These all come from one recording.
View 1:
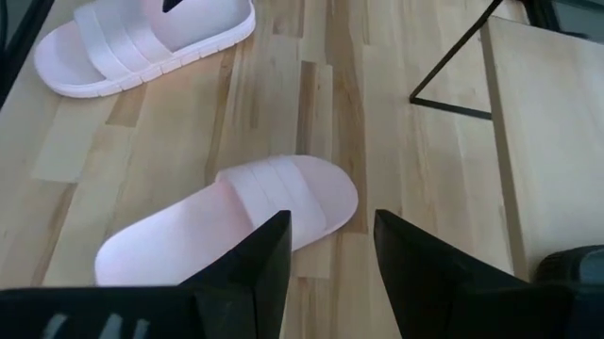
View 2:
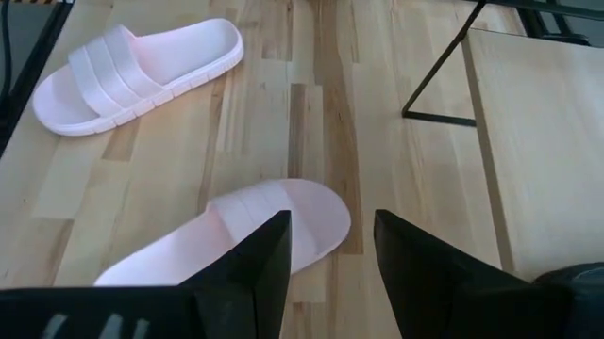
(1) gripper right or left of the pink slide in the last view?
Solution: Right.
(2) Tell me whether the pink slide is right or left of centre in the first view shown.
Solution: Left.
